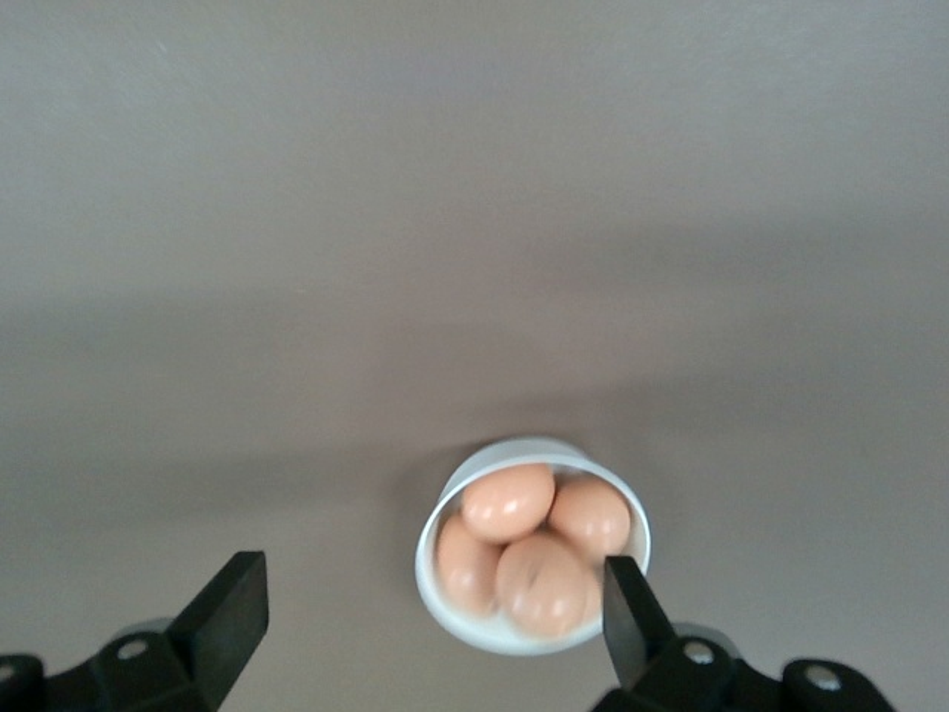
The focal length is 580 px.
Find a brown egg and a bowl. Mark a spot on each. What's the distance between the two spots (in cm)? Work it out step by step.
Brown egg: at (506, 505), depth ≈ 27.6 cm
Bowl: at (493, 634), depth ≈ 29.9 cm
Offset across the image ≈ 7.4 cm
Depth offset = 29.9 − 27.6 = 2.3 cm
Distance = √(offset across the image² + depth offset²) = √(7.4² + 2.3²) = 7.7 cm
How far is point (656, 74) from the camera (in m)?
0.26
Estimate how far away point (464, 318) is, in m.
0.29
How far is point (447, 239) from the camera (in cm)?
27.9
